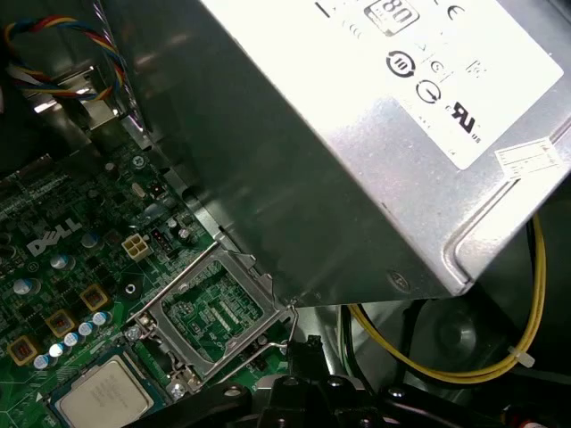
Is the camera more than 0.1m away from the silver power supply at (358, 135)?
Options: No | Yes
No
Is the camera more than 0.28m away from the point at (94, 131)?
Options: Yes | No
No
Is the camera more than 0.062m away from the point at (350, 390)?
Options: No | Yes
Yes
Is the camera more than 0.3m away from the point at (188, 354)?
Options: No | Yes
No
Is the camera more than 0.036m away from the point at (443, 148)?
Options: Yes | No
Yes
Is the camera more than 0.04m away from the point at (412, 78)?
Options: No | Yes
Yes
